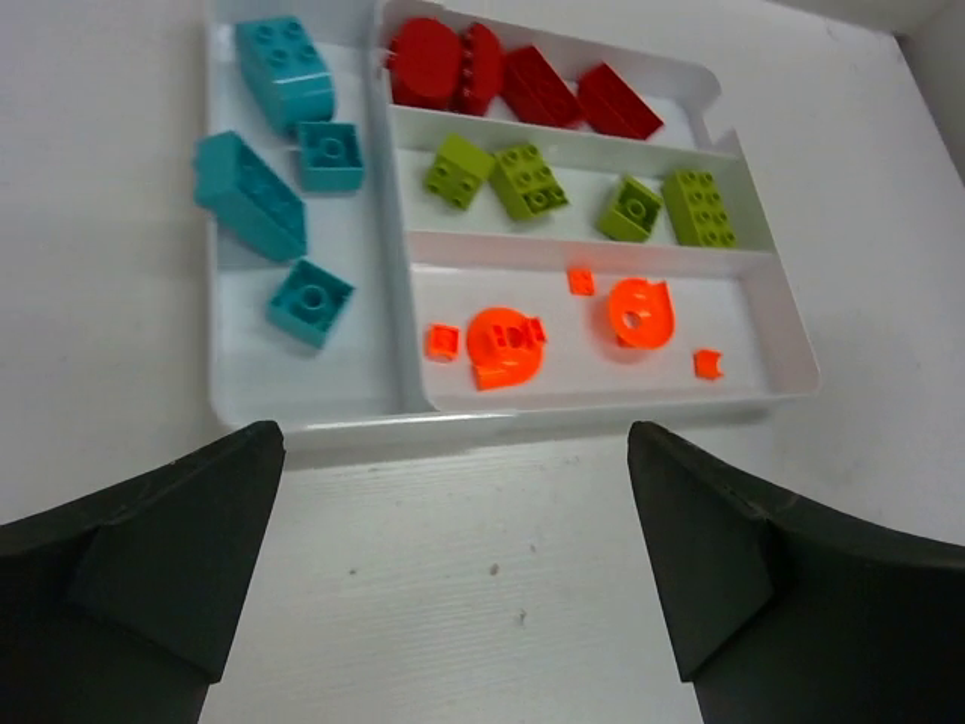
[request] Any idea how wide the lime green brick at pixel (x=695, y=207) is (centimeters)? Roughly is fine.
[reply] It measures about 4 cm.
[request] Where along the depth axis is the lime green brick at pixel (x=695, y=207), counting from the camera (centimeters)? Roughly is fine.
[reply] I'd say 41 cm.
